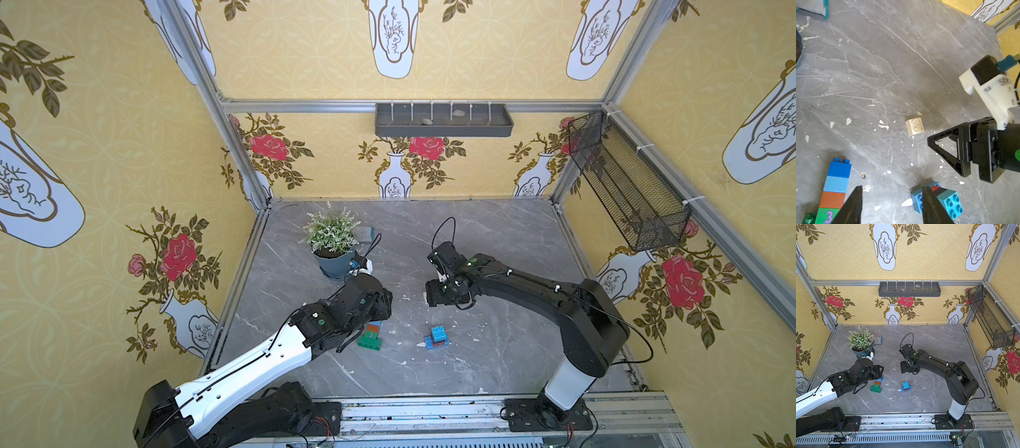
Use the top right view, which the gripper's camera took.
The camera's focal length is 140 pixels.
Give the horizontal offset in the image from the fingertips to the white square brick at (915, 126).
Answer:
Right by 2.1 inches.
Give the along-axis distance from the fingertip plane to the white square brick at (915, 126).
Answer:
7.4 inches.
